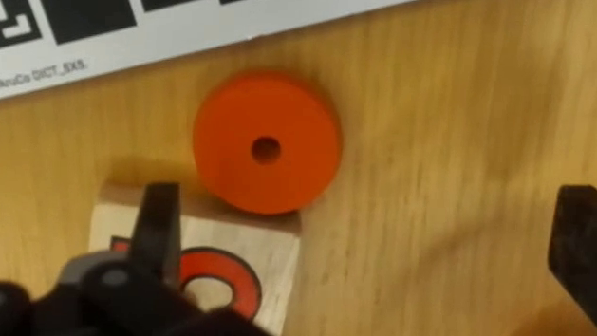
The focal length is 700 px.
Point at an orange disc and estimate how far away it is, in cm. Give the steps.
Pixel: (266, 130)
Opposite edges: (194, 142), (340, 142)
Size in the image = 340 − 194 = 146 px
True size ≈ 3.5 cm
Depth = focal length × true size / size in the image = 700 × 3.5 / 146 = 16.8 cm
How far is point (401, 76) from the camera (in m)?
0.171
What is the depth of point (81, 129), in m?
0.179
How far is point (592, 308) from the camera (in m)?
0.143
